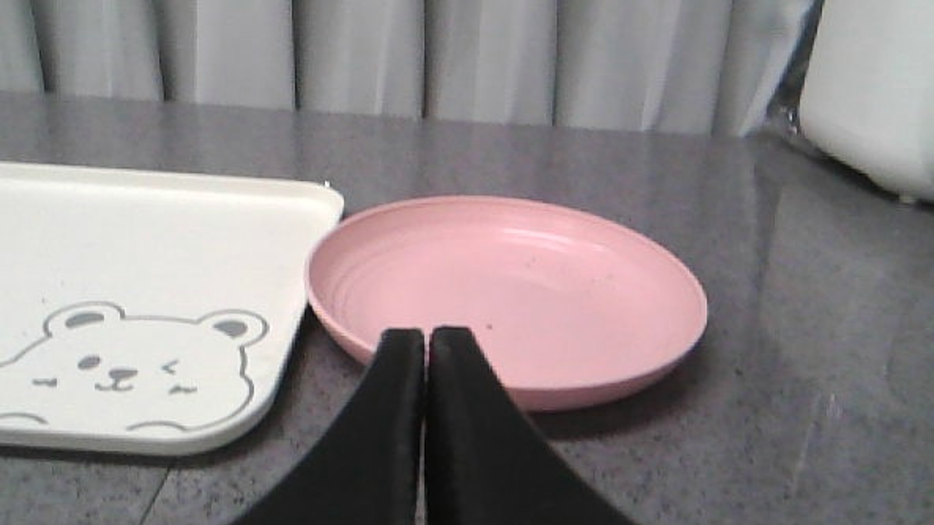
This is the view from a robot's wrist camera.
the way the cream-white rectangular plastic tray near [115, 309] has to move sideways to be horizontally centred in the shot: right.
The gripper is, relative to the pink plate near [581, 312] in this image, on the left.
